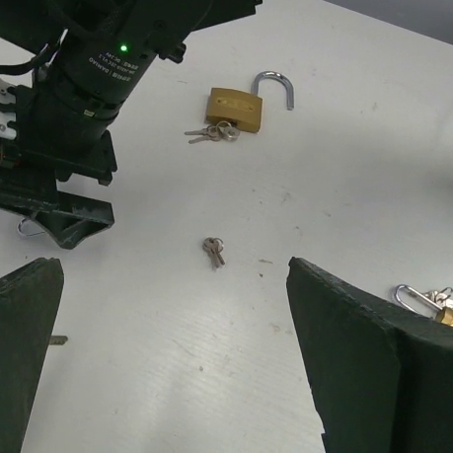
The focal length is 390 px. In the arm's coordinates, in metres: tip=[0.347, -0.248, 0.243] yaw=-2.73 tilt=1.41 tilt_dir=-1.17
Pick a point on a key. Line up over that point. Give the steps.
Key: pixel (212, 245)
Where the gripper would land: (157, 368)
Gap right in the image ≈ 0.054 m
Gap up in the image ≈ 0.119 m
Image right, in the arm's axes = (cos(yaw), sin(yaw)) = (cos(-2.73), sin(-2.73)) = (-0.916, -0.400)
Image up, in the arm's axes = (-sin(yaw), cos(yaw)) = (0.400, -0.916)
Move = gap right * image right + gap up * image up = 0.054 * (-0.916, -0.400) + 0.119 * (0.400, -0.916) = (-0.002, -0.131) m
New position = tip + move = (0.347, -0.248) + (-0.002, -0.131) = (0.345, -0.379) m
Length of the move = sqrt((-0.002)^2 + (-0.131)^2) = 0.131 m
Lined up before the move (within 0.02 m)? 0.131 >= 0.02, so no
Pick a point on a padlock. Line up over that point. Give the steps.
Padlock: pixel (236, 107)
Where the gripper would land: (157, 368)
Gap right in the image ≈ 0.088 m
Gap up in the image ≈ 0.300 m
Image right, in the arm's axes = (cos(yaw), sin(yaw)) = (cos(-2.73), sin(-2.73)) = (-0.916, -0.400)
Image up, in the arm's axes = (-sin(yaw), cos(yaw)) = (0.400, -0.916)
Move = gap right * image right + gap up * image up = 0.088 * (-0.916, -0.400) + 0.300 * (0.400, -0.916) = (0.039, -0.310) m
New position = tip + move = (0.347, -0.248) + (0.039, -0.310) = (0.386, -0.558) m
Length of the move = sqrt(0.039^2 + (-0.310)^2) = 0.312 m
Lined up before the move (within 0.02 m)? 0.312 >= 0.02, so no
